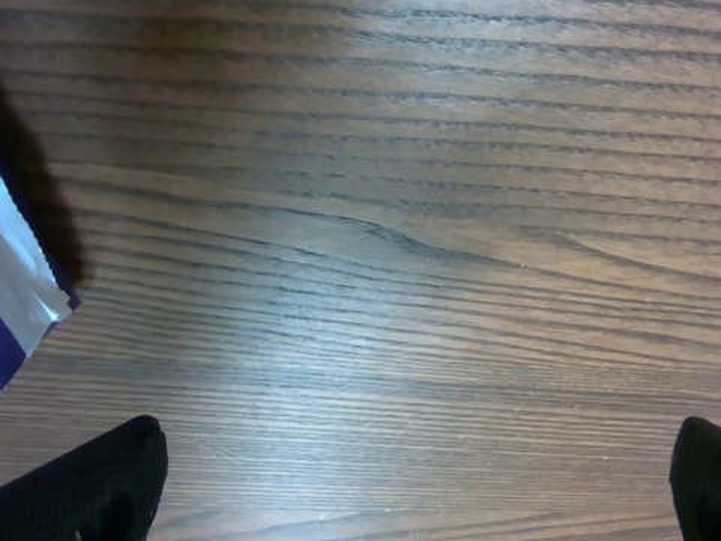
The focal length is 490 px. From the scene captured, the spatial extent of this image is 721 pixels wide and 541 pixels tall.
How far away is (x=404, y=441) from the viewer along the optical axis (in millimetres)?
218

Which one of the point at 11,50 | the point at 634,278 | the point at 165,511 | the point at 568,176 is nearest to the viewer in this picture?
the point at 11,50

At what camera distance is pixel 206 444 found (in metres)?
0.212

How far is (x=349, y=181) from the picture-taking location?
0.153 meters

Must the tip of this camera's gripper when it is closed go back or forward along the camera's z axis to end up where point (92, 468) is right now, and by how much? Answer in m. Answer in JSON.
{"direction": "back", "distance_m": 0.017}

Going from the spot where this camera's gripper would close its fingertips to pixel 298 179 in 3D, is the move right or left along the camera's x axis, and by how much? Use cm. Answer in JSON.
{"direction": "left", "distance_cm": 2.8}

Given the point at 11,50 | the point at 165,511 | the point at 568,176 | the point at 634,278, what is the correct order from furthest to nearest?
the point at 165,511, the point at 634,278, the point at 568,176, the point at 11,50

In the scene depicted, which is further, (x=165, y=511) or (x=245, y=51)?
(x=165, y=511)

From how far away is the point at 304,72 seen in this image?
0.445 ft

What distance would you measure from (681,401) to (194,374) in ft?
0.707

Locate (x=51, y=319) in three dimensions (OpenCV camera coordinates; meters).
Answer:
(-0.085, 0.013, 0.143)

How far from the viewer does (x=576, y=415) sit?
0.705 ft

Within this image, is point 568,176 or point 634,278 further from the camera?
point 634,278

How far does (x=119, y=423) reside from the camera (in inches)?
7.99

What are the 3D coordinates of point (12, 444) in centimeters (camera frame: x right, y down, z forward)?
(-13.7, 6.9, 20.6)

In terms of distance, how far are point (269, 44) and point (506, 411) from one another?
0.171m

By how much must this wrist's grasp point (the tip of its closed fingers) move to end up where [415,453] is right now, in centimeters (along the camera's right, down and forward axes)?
(1.7, 5.0, 12.8)

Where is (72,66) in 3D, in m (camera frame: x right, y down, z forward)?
(-0.074, -0.053, 0.134)

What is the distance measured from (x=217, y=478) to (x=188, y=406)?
4.6 cm

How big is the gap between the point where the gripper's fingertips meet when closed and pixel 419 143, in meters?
0.089

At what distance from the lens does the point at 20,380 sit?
18.9 cm

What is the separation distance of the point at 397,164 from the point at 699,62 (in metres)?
0.096

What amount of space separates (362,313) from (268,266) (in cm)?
3.8

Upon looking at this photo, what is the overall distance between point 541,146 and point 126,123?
0.121 m

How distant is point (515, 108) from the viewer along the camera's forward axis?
142 millimetres

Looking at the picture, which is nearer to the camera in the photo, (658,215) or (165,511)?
(658,215)

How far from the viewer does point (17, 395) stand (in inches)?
7.61
